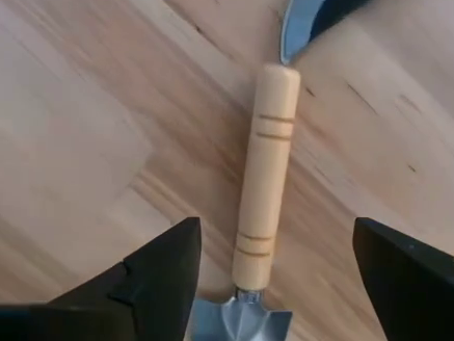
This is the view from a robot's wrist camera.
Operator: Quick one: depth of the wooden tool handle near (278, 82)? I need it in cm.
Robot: approximately 13 cm
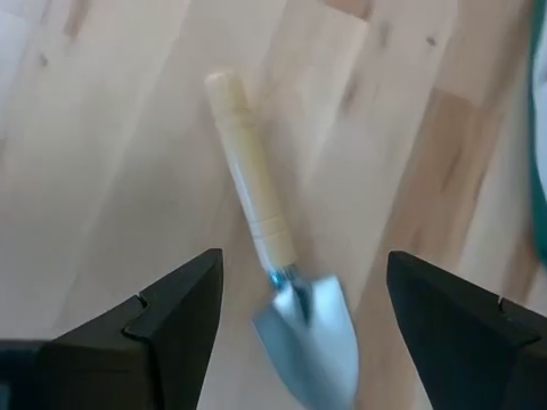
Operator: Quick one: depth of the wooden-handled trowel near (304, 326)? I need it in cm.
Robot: approximately 18 cm
